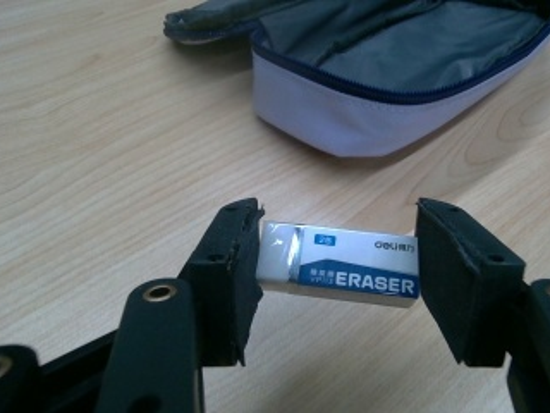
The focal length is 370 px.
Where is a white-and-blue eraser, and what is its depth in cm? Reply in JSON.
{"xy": [341, 265], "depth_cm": 9.3}
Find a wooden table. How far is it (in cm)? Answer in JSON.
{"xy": [66, 140], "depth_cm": 20.7}
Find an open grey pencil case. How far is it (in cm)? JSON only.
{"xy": [384, 71], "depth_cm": 23.3}
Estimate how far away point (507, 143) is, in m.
0.206
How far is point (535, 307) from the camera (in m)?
0.064
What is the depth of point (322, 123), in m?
0.170
